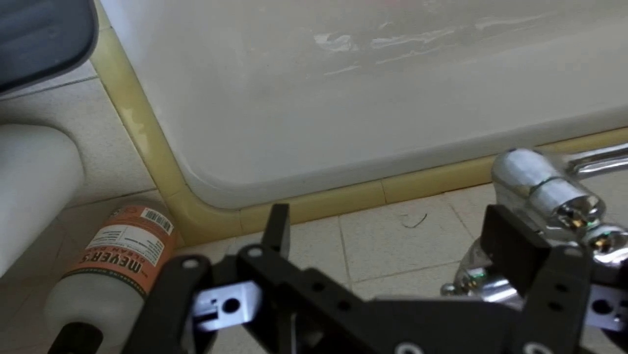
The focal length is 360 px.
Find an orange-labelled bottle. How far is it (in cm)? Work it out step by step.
Position in the image: (123, 251)
Endpoints: (84, 322), (147, 205)
Span in pixels = √((147 - 84)² + (322 - 205)²) = 133 px
Actual span ≈ 11.2 cm
Distance = focal length × actual span / span in pixels = 360 × 11.2 / 133 = 30.3 cm
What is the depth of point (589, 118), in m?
0.36
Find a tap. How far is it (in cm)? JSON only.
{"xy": [544, 186], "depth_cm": 18.4}
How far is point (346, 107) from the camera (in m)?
0.44
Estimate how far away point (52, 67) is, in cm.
24.0
